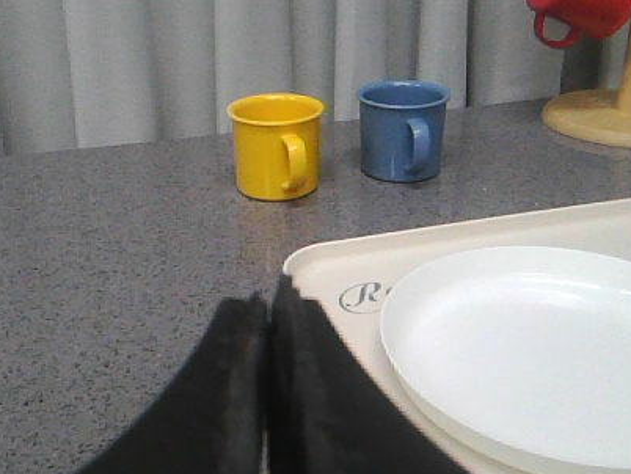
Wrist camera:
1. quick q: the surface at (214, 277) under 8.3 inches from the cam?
No
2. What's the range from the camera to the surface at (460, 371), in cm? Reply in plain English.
The depth of the surface at (460, 371) is 41.0 centimeters.
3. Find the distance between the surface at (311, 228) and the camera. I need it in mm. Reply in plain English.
The camera is separated from the surface at (311, 228) by 571 millimeters.
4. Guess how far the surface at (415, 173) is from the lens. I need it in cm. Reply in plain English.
In camera coordinates, the surface at (415, 173) has a depth of 64.2 centimeters.
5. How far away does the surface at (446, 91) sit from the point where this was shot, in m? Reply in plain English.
Seen from the camera, the surface at (446, 91) lies at a depth of 0.648 meters.
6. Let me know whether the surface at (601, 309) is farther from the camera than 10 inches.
Yes
